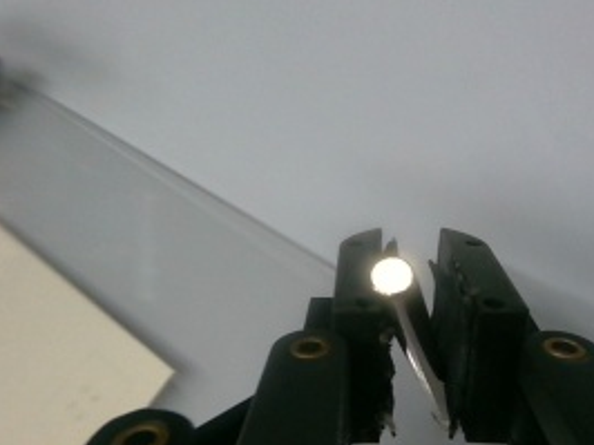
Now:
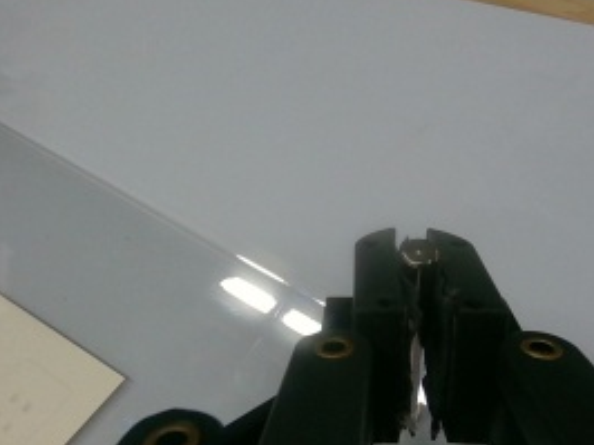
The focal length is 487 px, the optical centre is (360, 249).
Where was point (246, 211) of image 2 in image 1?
[292, 191]
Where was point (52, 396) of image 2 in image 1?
[116, 388]
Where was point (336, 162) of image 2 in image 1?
[386, 128]
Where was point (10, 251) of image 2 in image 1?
[84, 244]
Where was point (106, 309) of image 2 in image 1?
[161, 301]
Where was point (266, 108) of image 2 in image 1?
[316, 73]
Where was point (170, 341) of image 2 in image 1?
[218, 333]
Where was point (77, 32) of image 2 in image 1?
[142, 14]
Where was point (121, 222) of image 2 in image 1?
[177, 210]
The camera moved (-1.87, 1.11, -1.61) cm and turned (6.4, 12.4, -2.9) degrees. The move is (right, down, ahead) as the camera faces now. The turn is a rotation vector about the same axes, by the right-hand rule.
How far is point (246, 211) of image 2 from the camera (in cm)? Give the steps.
Match in image 1: (292, 191)
Lens distortion: small
Corrected for the turn = (292, 191) rotated by (-6.4, -12.4, 2.9) degrees = (182, 238)
Disparity in x = 182 - 246 = -64 px
Pixels from centre = 182 - 360 = -178 px
Depth = (focal length × move right - pixels from centre × move ahead) / disparity = (487 × (-1.87) - (-178) × (-1.61)) / (-64) = (-910.69 - 286.58) / (-64) = -1197.27 / (-64) = 18.7 cm
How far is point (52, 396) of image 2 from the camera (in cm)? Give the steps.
Match in image 1: (116, 388)
Lens distortion: small
Corrected for the turn = (116, 388) rotated by (-6.4, -12.4, 2.9) degrees = (-60, 458)
Disparity in x = -60 - 52 = -112 px
Pixels from centre = -60 - 360 = -420 px
Depth = (focal length × move right - pixels from centre × move ahead) / disparity = (487 × (-1.87) - (-420) × (-1.61)) / (-112) = (-910.69 - 676.2) / (-112) = -1586.89 / (-112) = 14.2 cm
